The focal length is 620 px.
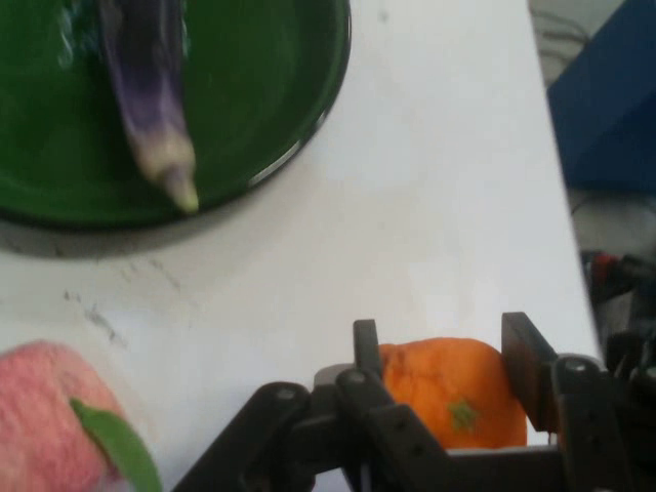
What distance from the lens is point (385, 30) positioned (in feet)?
1.049

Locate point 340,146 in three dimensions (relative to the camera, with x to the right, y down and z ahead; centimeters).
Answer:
(0.6, -4.7, 29.1)

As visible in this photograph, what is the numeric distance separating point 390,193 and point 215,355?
108 millimetres

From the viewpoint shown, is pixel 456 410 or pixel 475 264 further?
pixel 475 264

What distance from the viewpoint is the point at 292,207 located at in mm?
278

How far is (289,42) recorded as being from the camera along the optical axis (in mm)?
291

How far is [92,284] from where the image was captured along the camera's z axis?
253 mm

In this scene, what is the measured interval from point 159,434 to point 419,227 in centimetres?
14.2

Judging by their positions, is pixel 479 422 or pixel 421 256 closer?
pixel 479 422

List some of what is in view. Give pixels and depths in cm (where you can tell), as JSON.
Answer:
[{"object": "peach", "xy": [51, 420]}, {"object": "green plate", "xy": [268, 92], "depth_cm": 28.3}, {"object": "eggplant", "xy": [153, 98]}, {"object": "orange fruit", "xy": [452, 393], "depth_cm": 16.1}]

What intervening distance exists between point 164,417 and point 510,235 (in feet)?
0.569

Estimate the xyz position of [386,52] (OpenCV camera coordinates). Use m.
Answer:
(0.029, -0.097, 0.314)

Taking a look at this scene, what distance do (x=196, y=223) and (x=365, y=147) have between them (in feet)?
0.286

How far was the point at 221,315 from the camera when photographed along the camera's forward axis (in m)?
0.258

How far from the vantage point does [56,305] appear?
9.76 inches

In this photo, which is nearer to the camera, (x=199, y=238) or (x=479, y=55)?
(x=199, y=238)

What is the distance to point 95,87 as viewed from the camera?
270 mm

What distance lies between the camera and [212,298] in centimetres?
25.9
